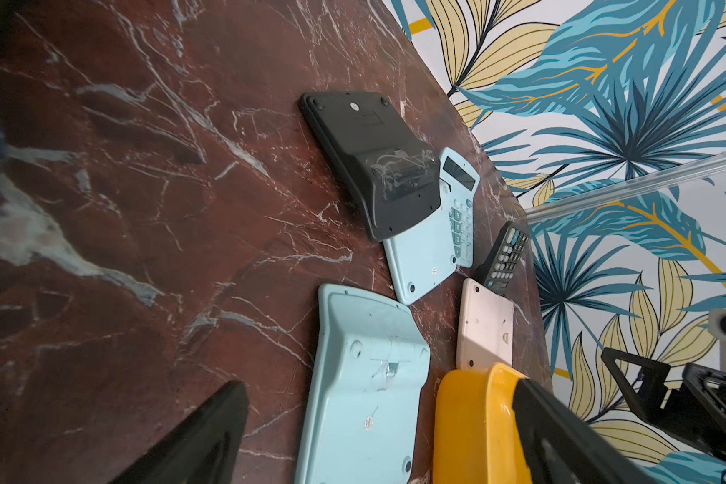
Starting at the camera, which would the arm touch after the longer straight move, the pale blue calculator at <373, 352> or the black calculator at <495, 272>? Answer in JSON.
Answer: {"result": "the black calculator"}
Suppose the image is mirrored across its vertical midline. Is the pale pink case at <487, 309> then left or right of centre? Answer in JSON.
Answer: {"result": "left"}
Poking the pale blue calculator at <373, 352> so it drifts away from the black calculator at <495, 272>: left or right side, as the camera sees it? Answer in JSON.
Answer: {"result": "right"}
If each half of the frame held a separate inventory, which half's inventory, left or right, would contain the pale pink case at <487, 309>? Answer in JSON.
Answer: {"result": "right"}
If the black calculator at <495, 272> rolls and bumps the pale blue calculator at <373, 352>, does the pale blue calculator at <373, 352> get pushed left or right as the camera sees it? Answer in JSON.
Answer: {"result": "left"}
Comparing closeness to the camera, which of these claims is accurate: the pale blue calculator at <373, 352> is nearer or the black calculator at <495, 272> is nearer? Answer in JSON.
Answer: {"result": "the pale blue calculator is nearer"}
